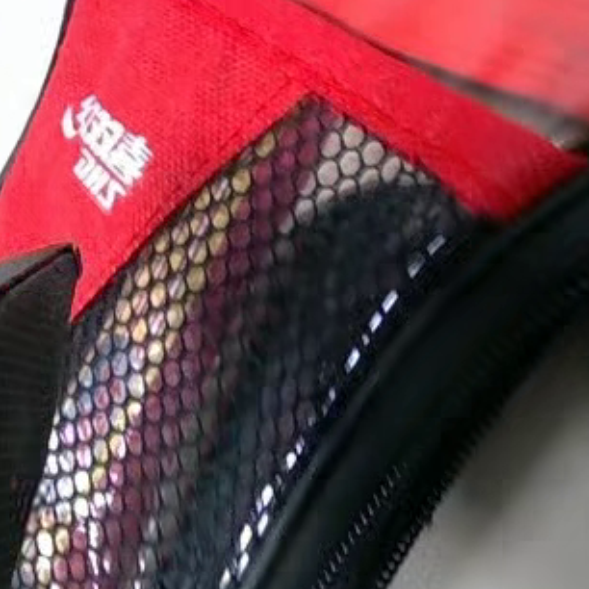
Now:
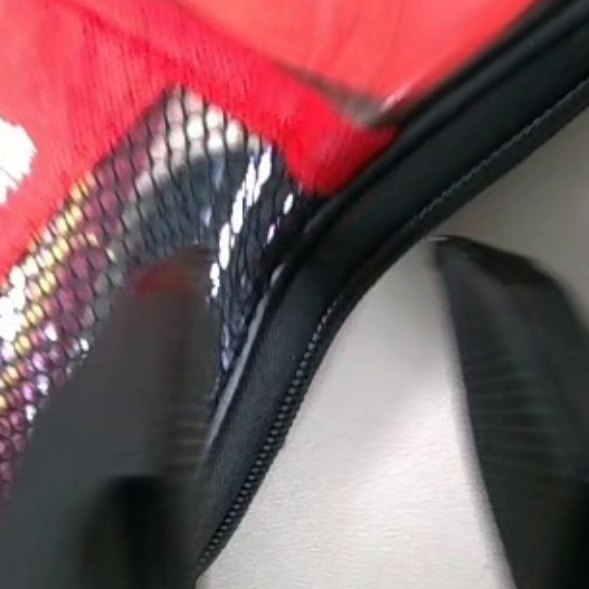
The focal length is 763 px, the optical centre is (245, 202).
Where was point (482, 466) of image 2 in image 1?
on the gripper
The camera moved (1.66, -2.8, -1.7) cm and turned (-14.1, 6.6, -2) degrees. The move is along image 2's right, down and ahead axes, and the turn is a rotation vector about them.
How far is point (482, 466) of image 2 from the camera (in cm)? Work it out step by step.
In image 1: it moves with the camera, so can't triangulate
Depth: about 8.4 cm
